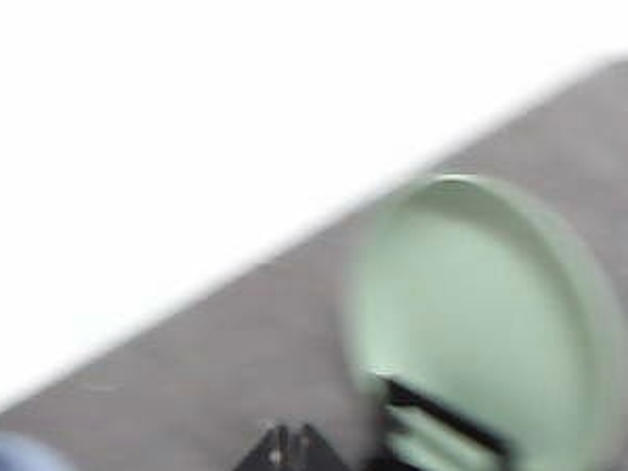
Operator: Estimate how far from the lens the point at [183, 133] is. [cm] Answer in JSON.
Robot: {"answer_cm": 82.2}
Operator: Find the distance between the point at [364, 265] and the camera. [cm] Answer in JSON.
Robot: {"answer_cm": 60.9}
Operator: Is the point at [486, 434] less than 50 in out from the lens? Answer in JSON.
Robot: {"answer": true}
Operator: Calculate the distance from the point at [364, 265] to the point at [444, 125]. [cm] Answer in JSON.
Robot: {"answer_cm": 43.6}
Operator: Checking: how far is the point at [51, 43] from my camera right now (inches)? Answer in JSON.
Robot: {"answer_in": 28.7}
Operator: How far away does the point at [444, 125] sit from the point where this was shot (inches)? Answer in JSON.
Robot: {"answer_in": 39.8}
